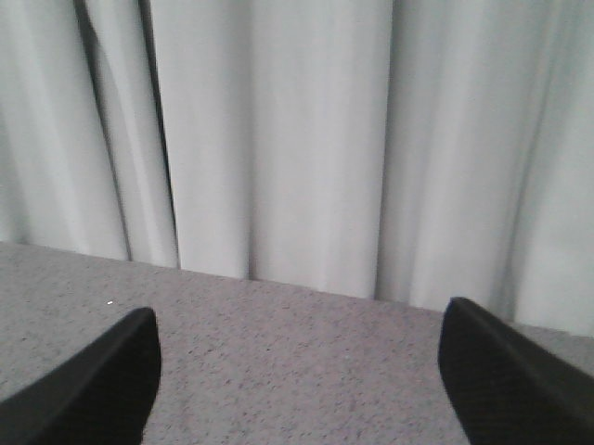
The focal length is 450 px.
Query: What's the distance to pixel <289, 276> from the camera position? Roughly is fine. Spell it out.
Result: sixty-one centimetres
Query: Range to pixel <238, 176>? Roughly is fine. Spell it out.
Result: fifty-five centimetres
Query: Less than 95 centimetres between the lens and pixel <560, 349>? True or false?
Result: true
